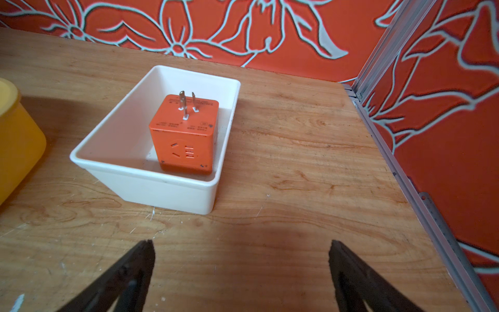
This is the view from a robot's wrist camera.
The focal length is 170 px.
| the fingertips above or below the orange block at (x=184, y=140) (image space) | below |
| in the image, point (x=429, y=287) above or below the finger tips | below |
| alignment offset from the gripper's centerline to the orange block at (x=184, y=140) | 2.3 in left and 0.9 in up |
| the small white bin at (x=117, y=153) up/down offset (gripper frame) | 0.6 in up |
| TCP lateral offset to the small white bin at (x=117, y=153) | 4.8 in left |
